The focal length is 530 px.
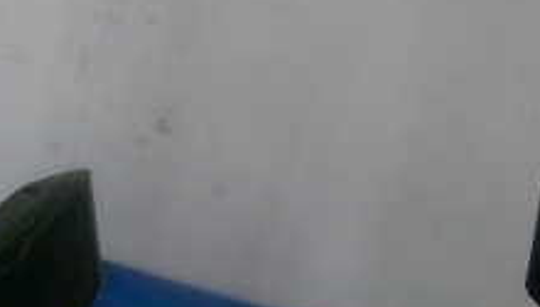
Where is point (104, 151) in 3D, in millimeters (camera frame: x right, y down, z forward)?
(-84, -1, 267)

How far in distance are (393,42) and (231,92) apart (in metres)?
0.08

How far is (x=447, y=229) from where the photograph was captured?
25.7cm

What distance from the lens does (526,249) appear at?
25.6cm

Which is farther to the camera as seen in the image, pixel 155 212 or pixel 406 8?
pixel 155 212

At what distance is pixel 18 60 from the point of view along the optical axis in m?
0.27

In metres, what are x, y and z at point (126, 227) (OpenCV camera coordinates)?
(-0.074, 0.038, 0.271)

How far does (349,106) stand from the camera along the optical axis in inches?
10.00

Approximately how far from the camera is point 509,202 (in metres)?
0.25

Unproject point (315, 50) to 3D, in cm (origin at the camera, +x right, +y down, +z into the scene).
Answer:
(2.1, -4.8, 25.2)

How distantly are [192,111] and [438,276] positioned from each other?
14.4 cm

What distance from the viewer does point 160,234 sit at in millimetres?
270

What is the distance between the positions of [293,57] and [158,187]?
0.304 ft

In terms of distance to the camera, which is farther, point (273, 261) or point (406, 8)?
point (273, 261)

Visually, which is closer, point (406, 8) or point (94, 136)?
point (406, 8)

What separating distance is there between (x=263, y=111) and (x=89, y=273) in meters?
0.17

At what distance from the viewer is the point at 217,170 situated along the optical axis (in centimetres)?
26.3

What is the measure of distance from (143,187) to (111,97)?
0.05m

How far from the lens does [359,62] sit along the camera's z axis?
0.25 metres

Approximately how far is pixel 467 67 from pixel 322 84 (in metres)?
0.07

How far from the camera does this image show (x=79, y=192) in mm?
91
